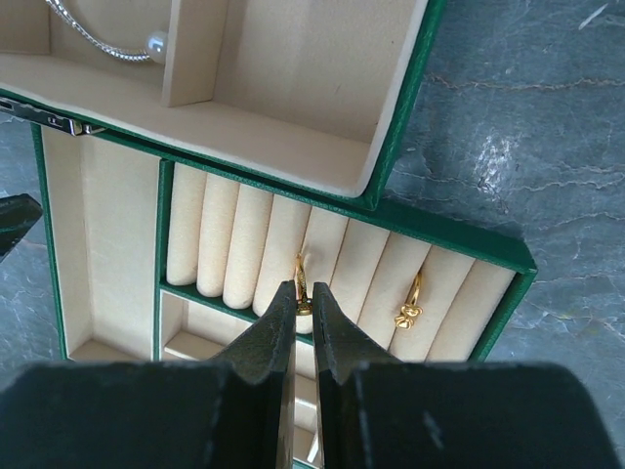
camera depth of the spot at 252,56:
14.6 cm
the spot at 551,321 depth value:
16.1 cm
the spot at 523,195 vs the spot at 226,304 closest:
the spot at 523,195
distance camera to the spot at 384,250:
14.9 cm
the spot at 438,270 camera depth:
14.5 cm
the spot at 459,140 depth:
14.2 cm
